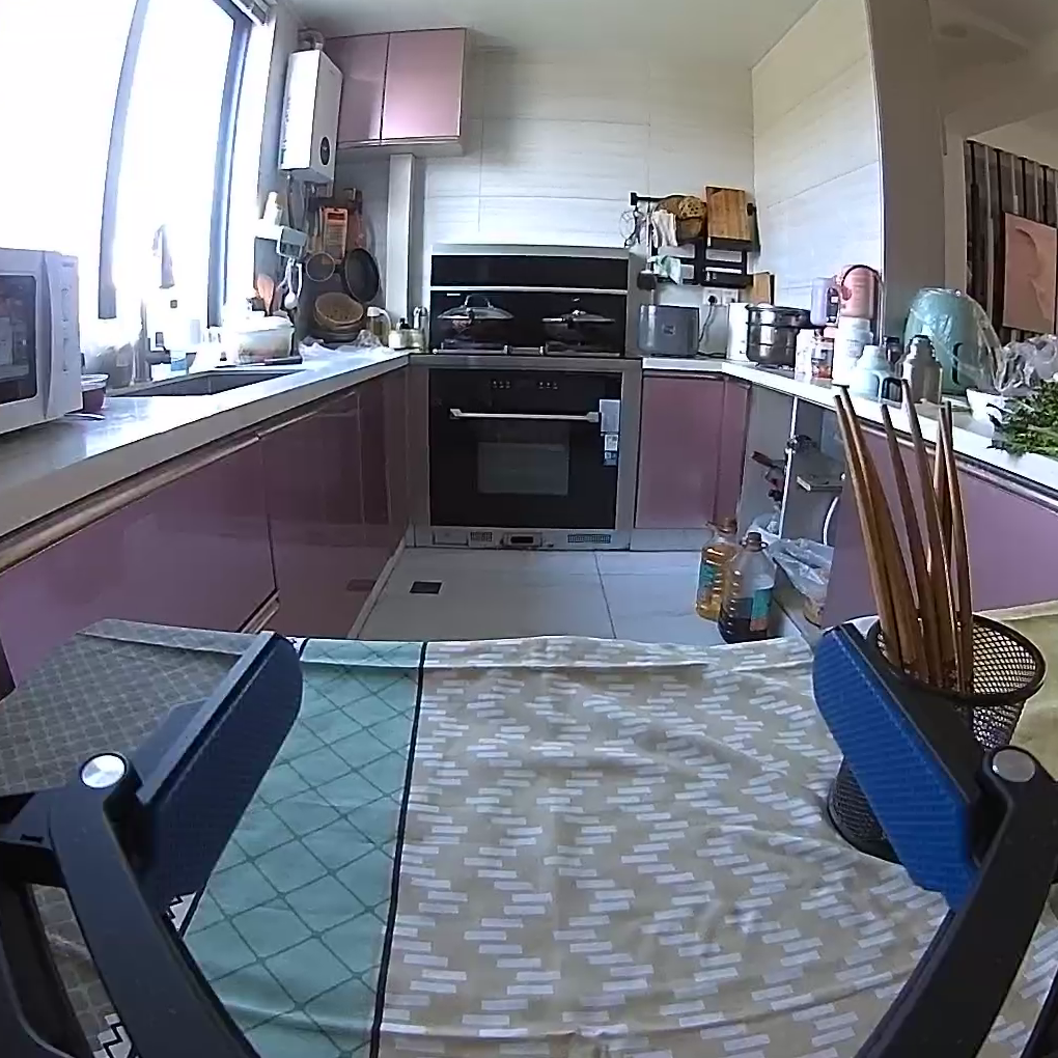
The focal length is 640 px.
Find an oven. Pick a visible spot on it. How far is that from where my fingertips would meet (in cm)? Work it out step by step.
Where the fingertips would meet: pixel (555, 620), depth ≈ 13.1 cm
Oven: pixel (525, 449), depth ≈ 250.4 cm
Ahead = object depth − fingertip depth = 250.4 − 13.1 = 237.3 cm
Right of the fingertips ≈ -12.3 cm
Down from the fingertips ≈ -5.1 cm
Distance = √(ahead² + right² + down²) = √(237.3² + (-12.3)² + (-5.1)²) = 237.7 cm
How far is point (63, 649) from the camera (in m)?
0.338
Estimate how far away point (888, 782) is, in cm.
7.6
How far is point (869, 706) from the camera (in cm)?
8.6
